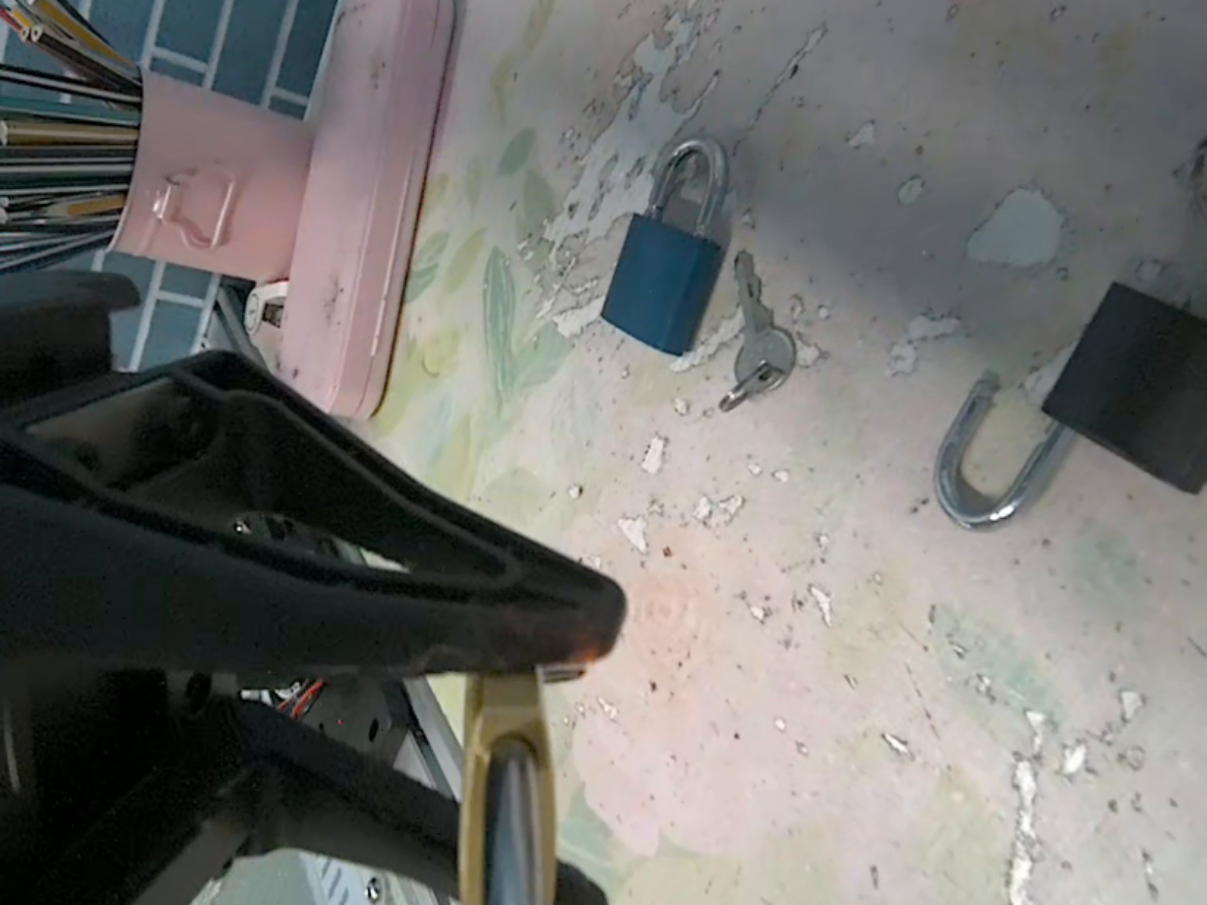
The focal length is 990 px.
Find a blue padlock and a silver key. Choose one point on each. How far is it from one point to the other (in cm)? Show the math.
Blue padlock: at (666, 272), depth ≈ 31.0 cm
Silver key: at (763, 363), depth ≈ 28.5 cm
Offset across the image ≈ 3.6 cm
Depth offset = 31.0 − 28.5 = 2.5 cm
Straight-line distance = √(offset across the image² + depth offset²) = √(3.6² + 2.5²) = 4.4 cm
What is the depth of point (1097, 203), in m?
0.215
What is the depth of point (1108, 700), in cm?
20.2
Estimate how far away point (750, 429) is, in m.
0.289
